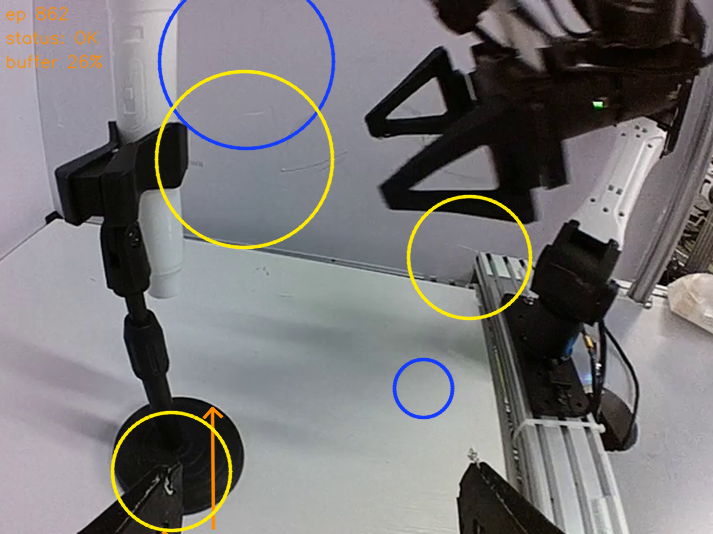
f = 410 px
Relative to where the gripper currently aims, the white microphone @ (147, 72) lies 8.4cm left and 10.7cm up.
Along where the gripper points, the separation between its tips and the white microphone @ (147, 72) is 13.2cm.
